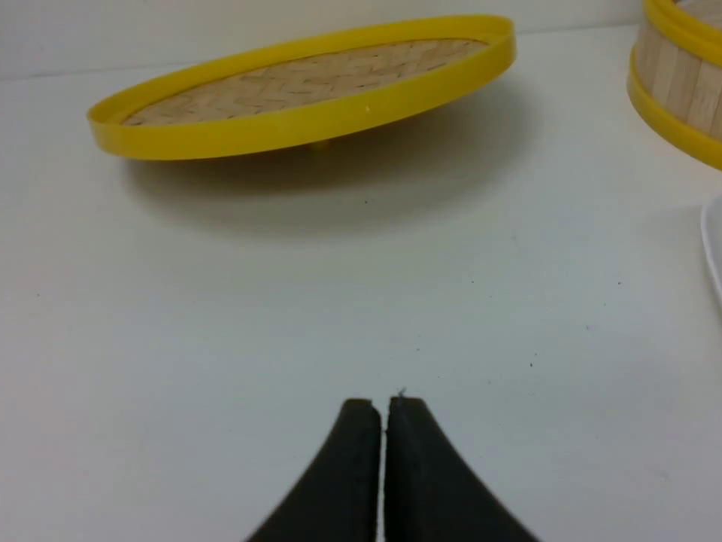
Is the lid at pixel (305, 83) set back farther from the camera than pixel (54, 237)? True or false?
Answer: true
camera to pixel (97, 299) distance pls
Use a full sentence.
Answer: Pixel (97, 299) appears at a camera distance of 0.333m.
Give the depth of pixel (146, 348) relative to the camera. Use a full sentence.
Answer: Seen from the camera, pixel (146, 348) lies at a depth of 0.305m.
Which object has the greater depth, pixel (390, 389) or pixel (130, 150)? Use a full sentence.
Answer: Checking pixel (390, 389) against pixel (130, 150), the farther from the camera turns out to be pixel (130, 150).
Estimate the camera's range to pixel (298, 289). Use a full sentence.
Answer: The scene depth at pixel (298, 289) is 0.330m.
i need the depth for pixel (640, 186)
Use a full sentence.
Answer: The image puts pixel (640, 186) at a depth of 0.379m.
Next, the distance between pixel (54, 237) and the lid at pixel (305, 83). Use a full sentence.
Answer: As the crow flies, pixel (54, 237) to the lid at pixel (305, 83) is 0.190m.
